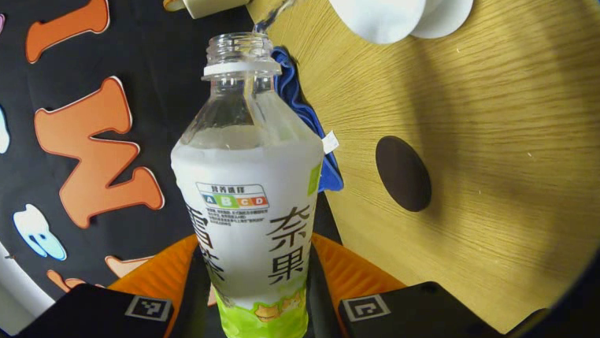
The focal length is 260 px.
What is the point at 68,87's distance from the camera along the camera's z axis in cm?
37.8

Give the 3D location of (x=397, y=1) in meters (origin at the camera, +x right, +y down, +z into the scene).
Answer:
(0.049, -0.081, 0.084)

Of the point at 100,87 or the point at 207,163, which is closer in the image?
the point at 207,163

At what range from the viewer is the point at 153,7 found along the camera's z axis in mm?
399

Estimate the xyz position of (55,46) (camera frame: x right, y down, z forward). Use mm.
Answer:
(-623, -336, 335)

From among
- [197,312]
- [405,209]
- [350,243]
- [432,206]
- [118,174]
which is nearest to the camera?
[197,312]

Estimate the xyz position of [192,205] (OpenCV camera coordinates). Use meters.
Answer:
(-0.040, 0.017, 0.088)

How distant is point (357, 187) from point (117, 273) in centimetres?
65.6

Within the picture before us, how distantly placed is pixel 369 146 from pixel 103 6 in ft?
2.286

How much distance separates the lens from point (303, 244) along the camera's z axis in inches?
4.15

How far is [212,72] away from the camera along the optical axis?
79mm

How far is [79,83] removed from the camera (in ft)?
1.279

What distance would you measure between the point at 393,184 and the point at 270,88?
249 mm

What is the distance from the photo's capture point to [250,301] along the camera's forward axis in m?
0.107

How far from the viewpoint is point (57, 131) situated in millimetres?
382

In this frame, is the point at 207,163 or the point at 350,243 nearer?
the point at 207,163

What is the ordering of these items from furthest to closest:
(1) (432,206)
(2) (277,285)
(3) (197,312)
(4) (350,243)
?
(4) (350,243) → (1) (432,206) → (2) (277,285) → (3) (197,312)

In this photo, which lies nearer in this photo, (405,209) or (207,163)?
(207,163)

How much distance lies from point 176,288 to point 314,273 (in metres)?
0.060

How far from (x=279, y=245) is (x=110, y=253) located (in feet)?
2.119

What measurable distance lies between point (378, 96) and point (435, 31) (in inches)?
5.28

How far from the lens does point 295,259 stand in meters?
0.104

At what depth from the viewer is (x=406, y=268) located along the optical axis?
1.141 feet
